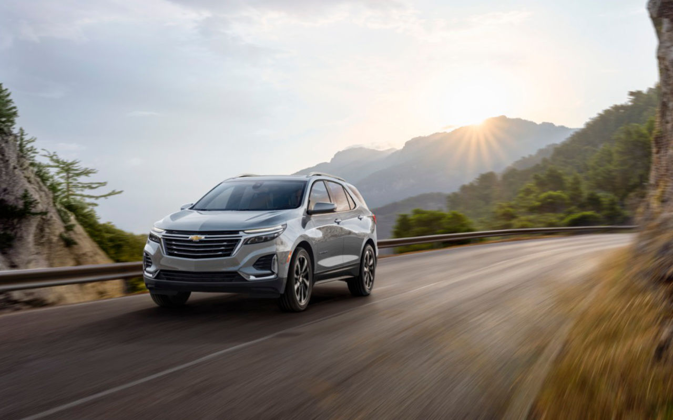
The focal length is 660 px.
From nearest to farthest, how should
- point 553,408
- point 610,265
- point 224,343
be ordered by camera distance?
point 553,408, point 224,343, point 610,265

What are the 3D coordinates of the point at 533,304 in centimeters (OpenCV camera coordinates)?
(287, 137, 963)

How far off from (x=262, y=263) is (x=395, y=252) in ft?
53.3

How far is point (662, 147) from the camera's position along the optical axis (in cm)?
1416

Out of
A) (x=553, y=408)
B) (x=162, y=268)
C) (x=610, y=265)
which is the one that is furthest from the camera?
(x=610, y=265)

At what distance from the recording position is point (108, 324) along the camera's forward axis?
7.62 m

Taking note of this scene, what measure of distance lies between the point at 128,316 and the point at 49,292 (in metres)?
3.30

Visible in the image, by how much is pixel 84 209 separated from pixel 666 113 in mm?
13396

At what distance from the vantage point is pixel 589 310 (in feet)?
24.3

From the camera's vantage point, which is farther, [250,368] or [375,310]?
[375,310]

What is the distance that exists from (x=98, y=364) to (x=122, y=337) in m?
1.16

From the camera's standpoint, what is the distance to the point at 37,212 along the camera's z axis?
42.2 ft

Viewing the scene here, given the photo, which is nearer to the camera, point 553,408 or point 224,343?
point 553,408

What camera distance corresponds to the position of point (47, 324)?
7.59 metres

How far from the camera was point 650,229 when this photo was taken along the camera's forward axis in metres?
7.34

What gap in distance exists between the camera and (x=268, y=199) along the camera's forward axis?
9.15 meters

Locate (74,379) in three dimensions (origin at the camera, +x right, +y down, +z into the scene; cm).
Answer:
(-203, 132, 512)

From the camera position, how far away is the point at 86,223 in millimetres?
15727

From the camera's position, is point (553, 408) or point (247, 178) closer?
point (553, 408)

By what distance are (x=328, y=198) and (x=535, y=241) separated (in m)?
20.7

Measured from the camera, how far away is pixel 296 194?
919 cm

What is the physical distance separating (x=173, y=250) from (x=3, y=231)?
593 cm

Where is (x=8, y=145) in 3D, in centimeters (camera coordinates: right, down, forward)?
(-651, -129, 1312)
